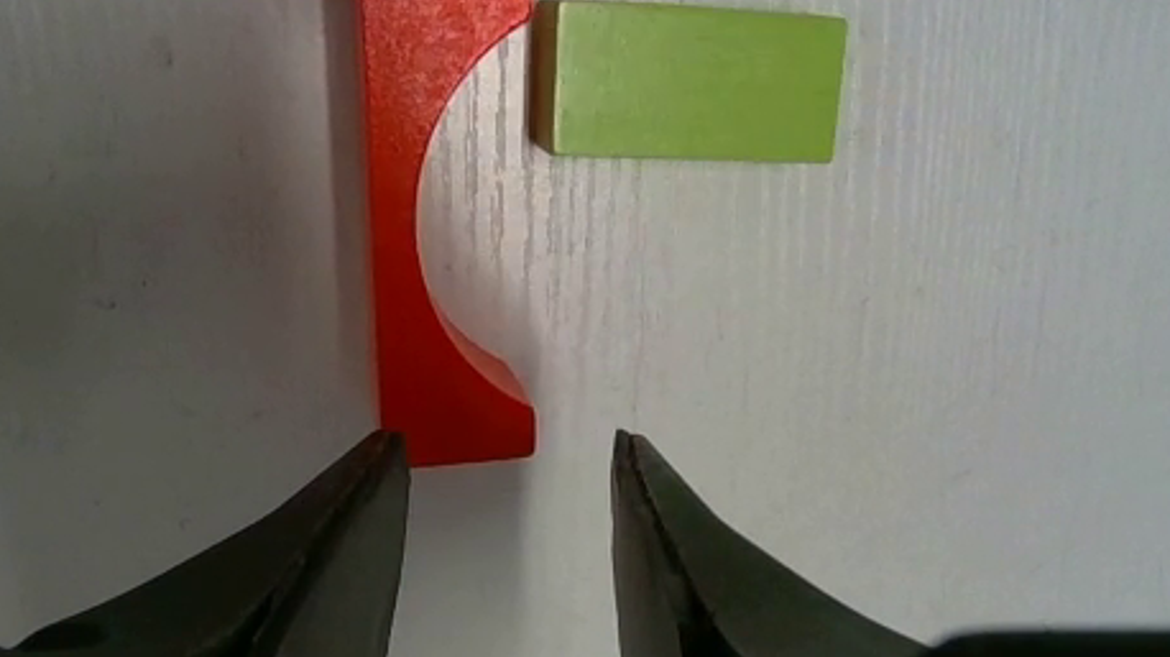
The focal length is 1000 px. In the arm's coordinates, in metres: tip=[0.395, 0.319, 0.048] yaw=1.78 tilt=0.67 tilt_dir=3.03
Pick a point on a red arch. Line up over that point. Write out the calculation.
Red arch: pixel (394, 205)
Spot straight below the gripper: (496, 436)
Offset right in the picture ≈ -0.015 m
Offset up in the picture ≈ 0.037 m
Picture right, in the arm's axes = (cos(yaw), sin(yaw)) = (cos(1.78), sin(1.78)) = (-0.208, 0.978)
Picture up, in the arm's axes = (-sin(yaw), cos(yaw)) = (-0.978, -0.208)
Move = offset right · picture right + offset up · picture up = -0.015 · (-0.208, 0.978) + 0.037 · (-0.978, -0.208) = (-0.033, -0.022) m
New position = tip + move = (0.395, 0.319) + (-0.033, -0.022) = (0.362, 0.297) m
Length of the move = √((-0.033)² + (-0.022)²) = 0.040 m
Lined up before moving (within 0.02 m)? 0.040 ≥ 0.02, so no
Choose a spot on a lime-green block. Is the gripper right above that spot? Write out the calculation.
Lime-green block: pixel (691, 83)
Spot straight below the gripper: (496, 436)
Offset right in the picture ≈ 0.034 m
Offset up in the picture ≈ 0.054 m
Picture right, in the arm's axes = (cos(yaw), sin(yaw)) = (cos(1.78), sin(1.78)) = (-0.208, 0.978)
Picture up, in the arm's axes = (-sin(yaw), cos(yaw)) = (-0.978, -0.208)
Move = offset right · picture right + offset up · picture up = 0.034 · (-0.208, 0.978) + 0.054 · (-0.978, -0.208) = (-0.060, 0.022) m
New position = tip + move = (0.395, 0.319) + (-0.060, 0.022) = (0.335, 0.341) m
Length of the move = √((-0.060)² + 0.022²) = 0.064 m
Lined up (within 0.02 m)? 0.064 ≥ 0.02, so no
